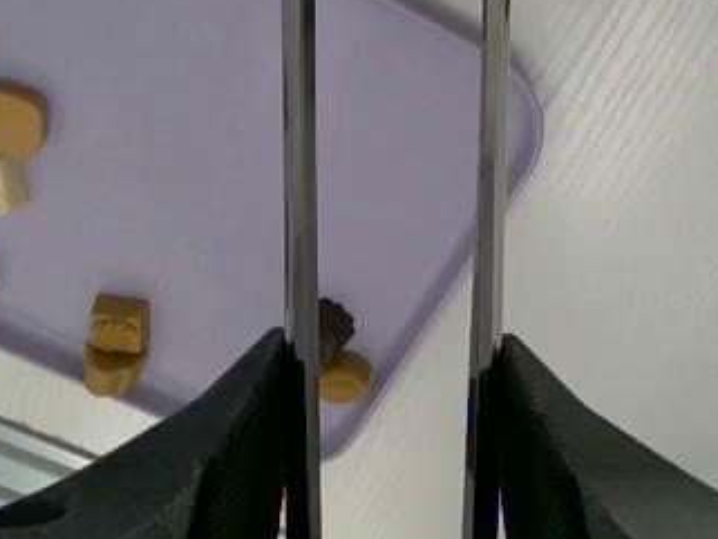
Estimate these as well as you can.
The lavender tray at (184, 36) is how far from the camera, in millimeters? 326 mm.
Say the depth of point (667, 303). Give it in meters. It's roughly 0.366 m from the lens.
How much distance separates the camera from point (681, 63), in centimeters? 31.4 cm or so.
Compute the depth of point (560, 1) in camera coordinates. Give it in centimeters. It's 30.7 cm away.
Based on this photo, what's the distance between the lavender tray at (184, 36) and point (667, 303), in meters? About 0.224 m.
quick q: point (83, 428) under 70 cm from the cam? Yes
